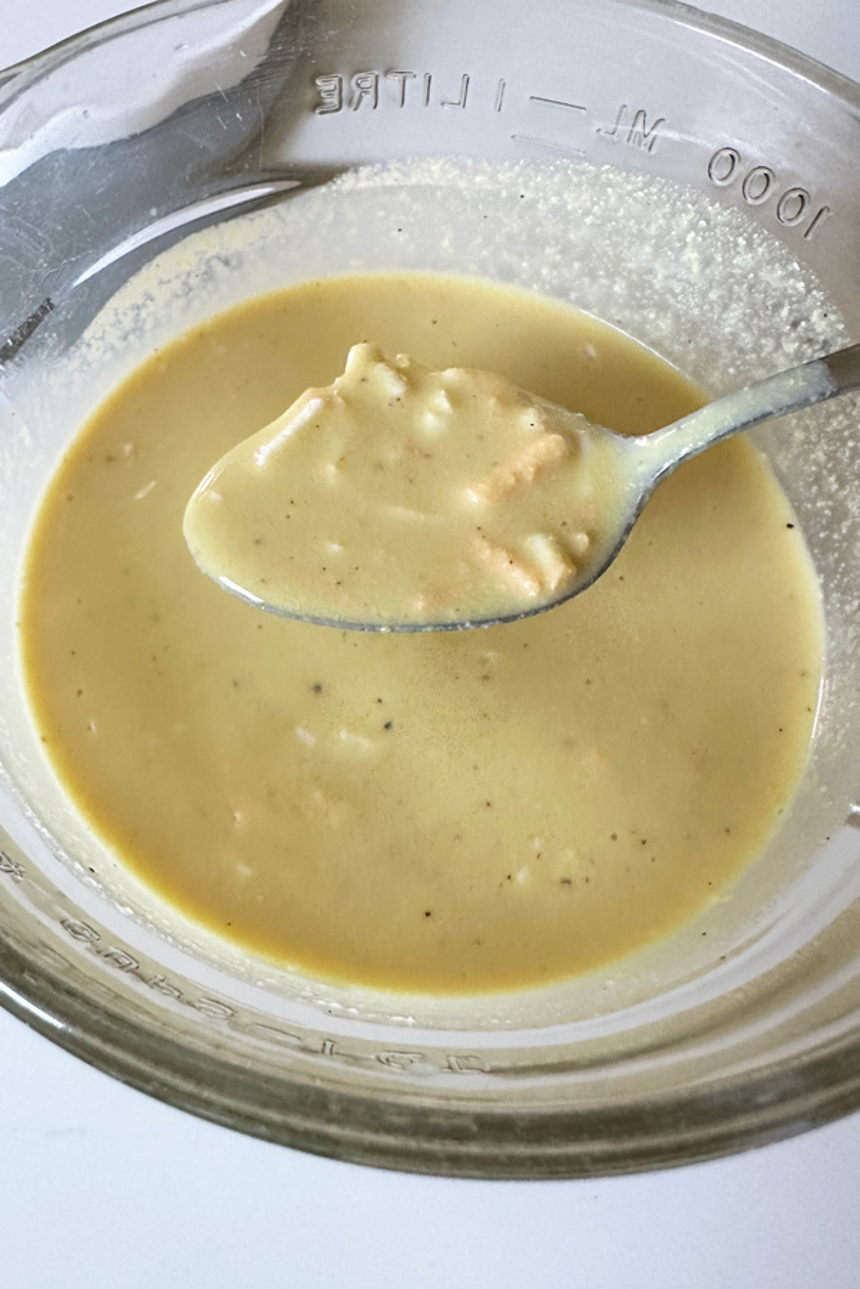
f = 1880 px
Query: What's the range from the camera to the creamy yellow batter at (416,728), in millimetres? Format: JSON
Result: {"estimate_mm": 305}
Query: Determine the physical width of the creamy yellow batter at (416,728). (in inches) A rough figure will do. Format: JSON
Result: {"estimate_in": 5}
